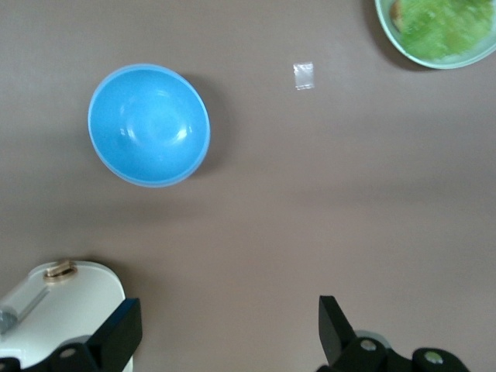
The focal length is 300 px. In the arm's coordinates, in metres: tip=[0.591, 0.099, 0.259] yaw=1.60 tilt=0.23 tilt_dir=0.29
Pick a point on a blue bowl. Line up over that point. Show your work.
Blue bowl: at (149, 125)
Where the gripper would land: (230, 176)
Error right in the picture ≈ -0.101 m
Error up in the picture ≈ 0.074 m
Picture right, in the arm's axes = (cos(yaw), sin(yaw)) = (cos(1.60), sin(1.60)) = (-0.029, 1.000)
Picture up, in the arm's axes = (-sin(yaw), cos(yaw)) = (-1.000, -0.029)
Move = error right · picture right + error up · picture up = -0.101 · (-0.029, 1.000) + 0.074 · (-1.000, -0.029) = (-0.071, -0.103) m
Target = tip + move = (0.591, 0.099) + (-0.071, -0.103) = (0.520, -0.004) m
Length of the move = √((-0.071)² + (-0.103)²) = 0.125 m
Already lined up (within 0.02 m)? 0.125 ≥ 0.02, so no
